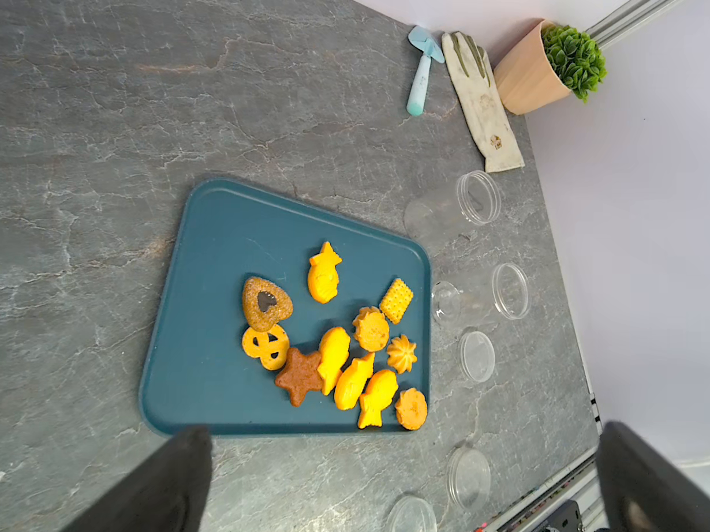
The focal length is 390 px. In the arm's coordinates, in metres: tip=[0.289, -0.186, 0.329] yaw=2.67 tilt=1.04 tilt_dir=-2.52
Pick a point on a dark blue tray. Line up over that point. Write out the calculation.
Dark blue tray: pixel (249, 231)
Where the gripper would land: (164, 420)
Error right in the picture ~ 0.043 m
Error up in the picture ~ 0.163 m
Picture right, in the arm's axes = (cos(yaw), sin(yaw)) = (cos(2.67), sin(2.67)) = (-0.891, 0.454)
Picture up, in the arm's axes = (-sin(yaw), cos(yaw)) = (-0.454, -0.891)
Move = error right * picture right + error up * picture up = 0.043 * (-0.891, 0.454) + 0.163 * (-0.454, -0.891) = (-0.112, -0.126) m
Goal = tip + move = (0.289, -0.186) + (-0.112, -0.126) = (0.177, -0.312) m
Distance to move = sqrt((-0.112)**2 + (-0.126)**2) = 0.169 m
Lined up already (within 0.02 m)? 0.169 >= 0.02, so no
